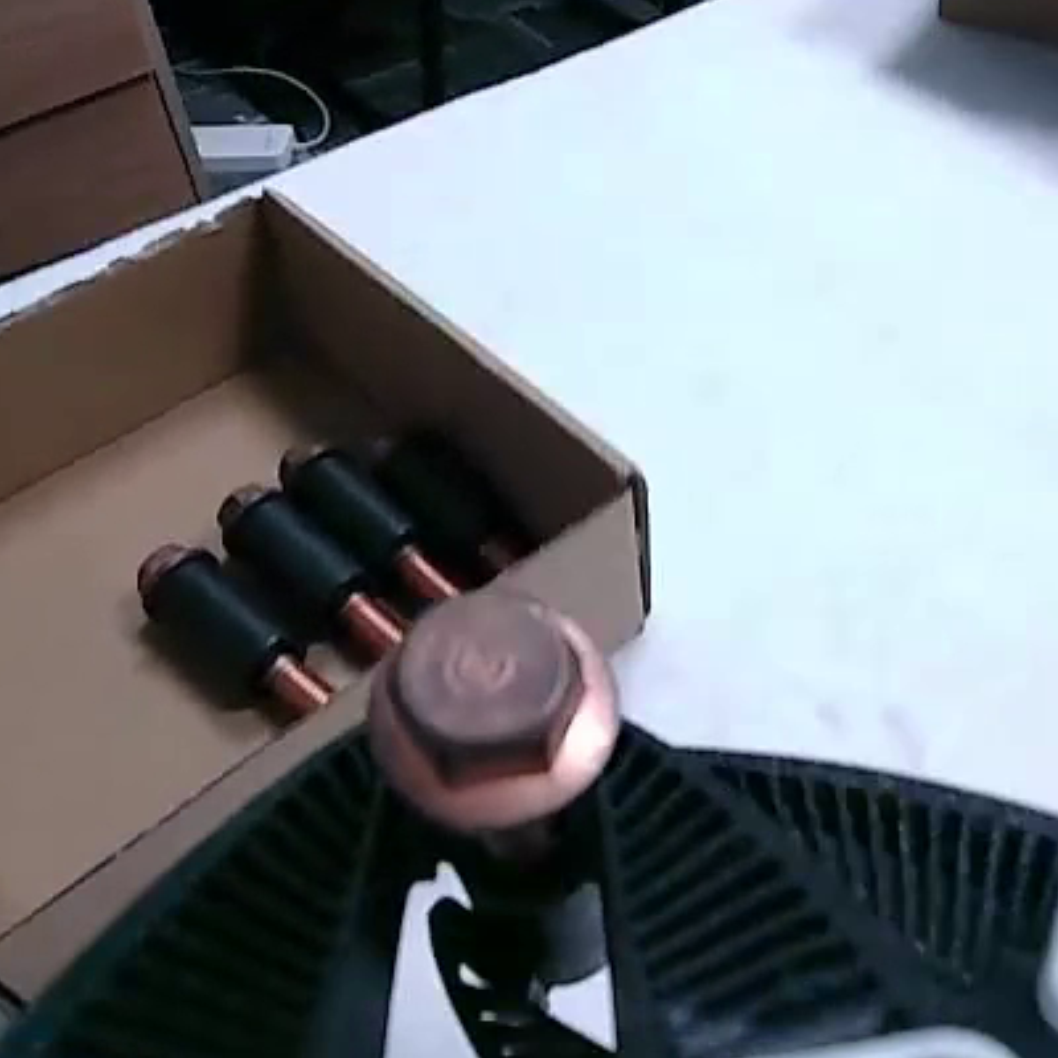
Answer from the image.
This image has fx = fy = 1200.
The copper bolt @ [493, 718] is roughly 2.3cm across.
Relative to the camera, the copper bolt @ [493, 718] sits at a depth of 10.8cm.
